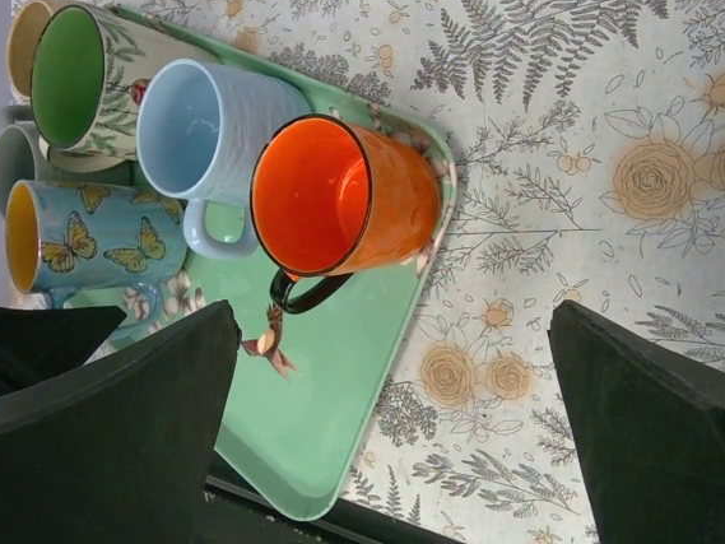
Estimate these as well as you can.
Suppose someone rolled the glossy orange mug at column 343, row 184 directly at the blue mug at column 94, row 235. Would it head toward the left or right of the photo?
left

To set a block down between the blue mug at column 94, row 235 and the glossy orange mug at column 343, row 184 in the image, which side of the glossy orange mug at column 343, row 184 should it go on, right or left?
left

